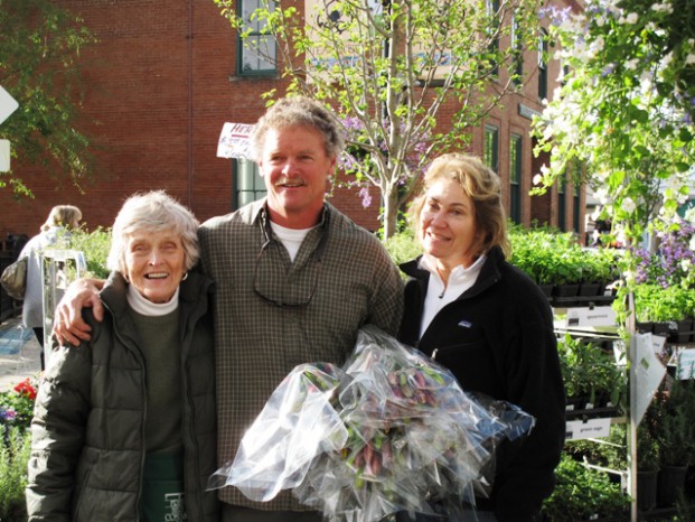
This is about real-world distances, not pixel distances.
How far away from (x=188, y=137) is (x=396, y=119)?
1088 centimetres

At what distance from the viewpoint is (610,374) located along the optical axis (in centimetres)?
504

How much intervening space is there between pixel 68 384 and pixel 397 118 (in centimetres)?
526

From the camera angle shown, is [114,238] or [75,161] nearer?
[114,238]

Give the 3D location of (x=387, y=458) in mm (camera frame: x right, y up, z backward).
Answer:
(123, -601, -2295)

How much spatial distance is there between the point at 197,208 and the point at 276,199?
14824mm

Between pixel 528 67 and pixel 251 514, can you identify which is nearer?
pixel 251 514

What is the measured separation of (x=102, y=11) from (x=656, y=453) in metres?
16.3

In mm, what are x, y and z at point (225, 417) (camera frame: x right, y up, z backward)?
(-436, -559, -2700)

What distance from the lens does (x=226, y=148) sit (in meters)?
9.68

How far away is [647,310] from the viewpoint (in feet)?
23.1

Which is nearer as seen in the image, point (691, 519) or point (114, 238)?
point (114, 238)

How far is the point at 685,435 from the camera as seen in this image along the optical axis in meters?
5.47

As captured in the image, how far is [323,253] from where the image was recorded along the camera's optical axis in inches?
113

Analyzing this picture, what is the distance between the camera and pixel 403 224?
31.0 ft

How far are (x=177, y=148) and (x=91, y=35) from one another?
334 cm

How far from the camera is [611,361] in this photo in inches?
205

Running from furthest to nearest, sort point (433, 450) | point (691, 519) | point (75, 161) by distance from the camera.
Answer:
point (75, 161)
point (691, 519)
point (433, 450)

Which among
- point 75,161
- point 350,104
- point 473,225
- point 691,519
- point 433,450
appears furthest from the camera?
point 75,161

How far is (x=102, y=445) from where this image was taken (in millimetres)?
2544

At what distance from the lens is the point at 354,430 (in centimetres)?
229

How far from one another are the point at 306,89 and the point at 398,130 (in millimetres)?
1186

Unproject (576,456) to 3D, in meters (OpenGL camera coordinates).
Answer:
(1.76, -1.50, -5.80)
